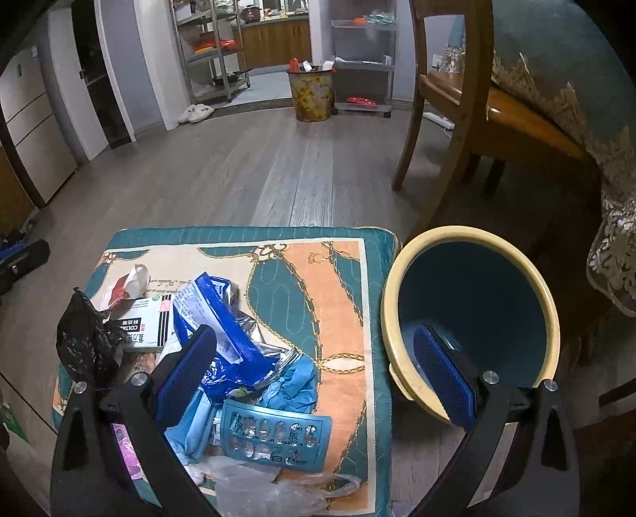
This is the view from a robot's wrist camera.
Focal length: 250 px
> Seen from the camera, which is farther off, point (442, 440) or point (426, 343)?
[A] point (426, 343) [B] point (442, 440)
[B]
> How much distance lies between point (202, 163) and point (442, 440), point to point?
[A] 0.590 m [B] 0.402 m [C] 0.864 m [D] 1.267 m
[D]
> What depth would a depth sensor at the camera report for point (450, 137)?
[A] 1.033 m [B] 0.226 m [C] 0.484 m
[A]
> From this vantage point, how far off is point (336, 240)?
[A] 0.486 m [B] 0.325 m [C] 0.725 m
[B]
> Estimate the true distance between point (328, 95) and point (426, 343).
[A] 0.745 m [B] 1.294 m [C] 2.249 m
[B]
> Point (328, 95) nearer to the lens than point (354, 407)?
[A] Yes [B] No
[B]
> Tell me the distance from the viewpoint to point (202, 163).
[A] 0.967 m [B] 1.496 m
[A]
